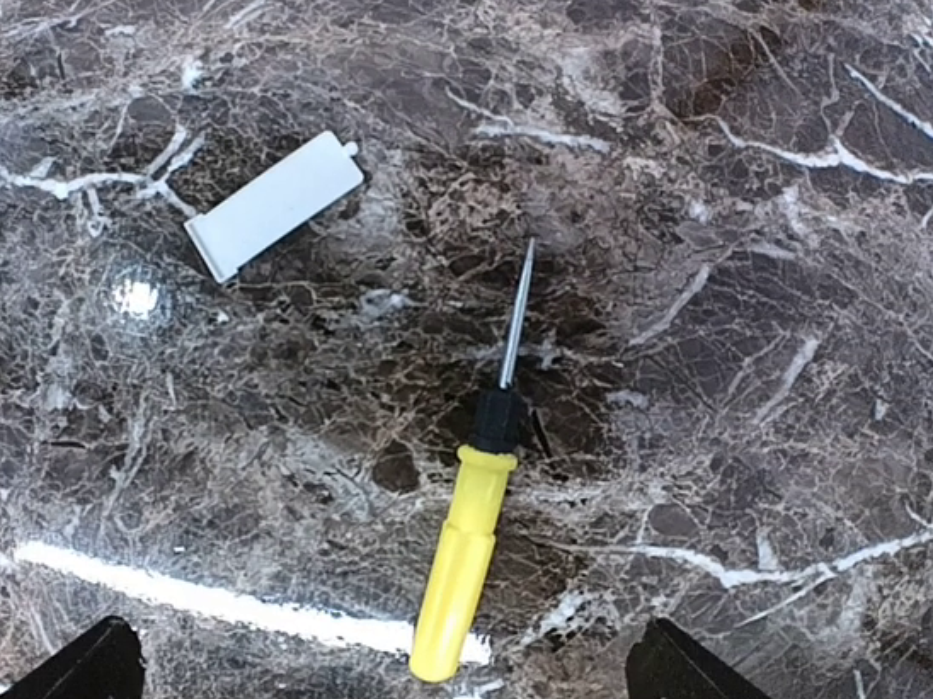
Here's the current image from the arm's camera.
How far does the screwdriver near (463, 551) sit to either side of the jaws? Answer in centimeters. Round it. 2cm to the right.
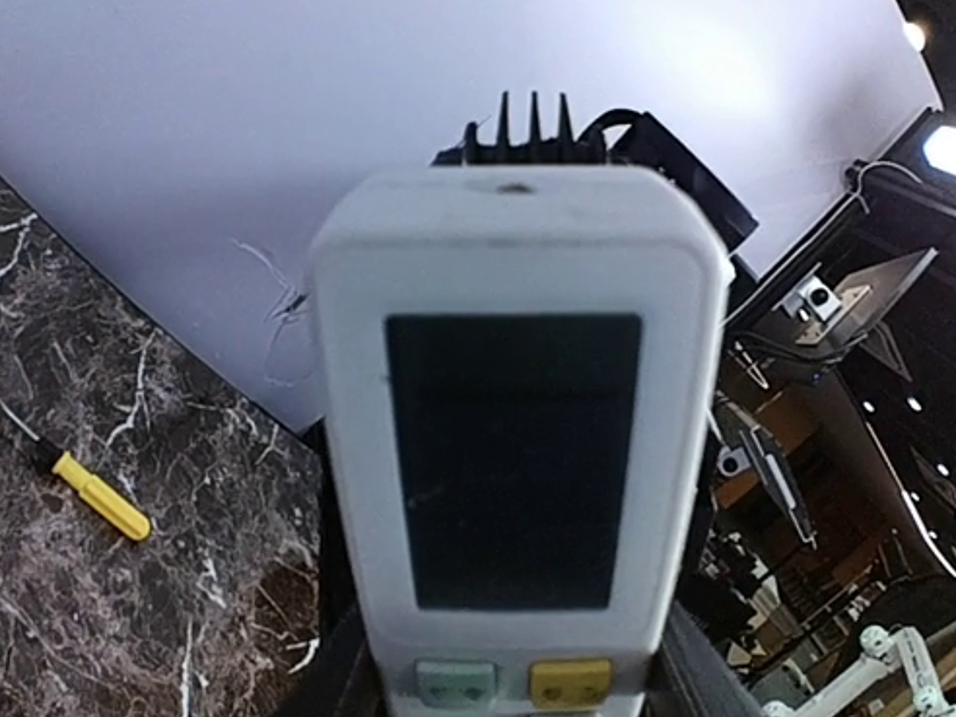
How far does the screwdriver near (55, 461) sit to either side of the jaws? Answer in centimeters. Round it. 31cm to the left.
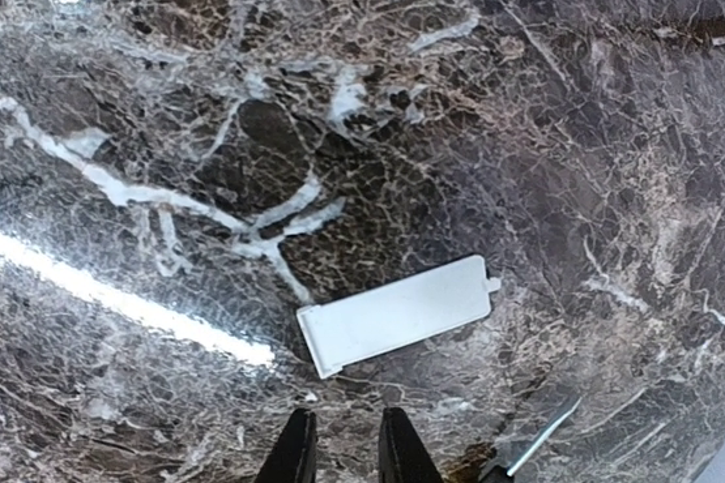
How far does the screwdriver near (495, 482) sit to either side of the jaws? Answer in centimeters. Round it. 6cm to the right.
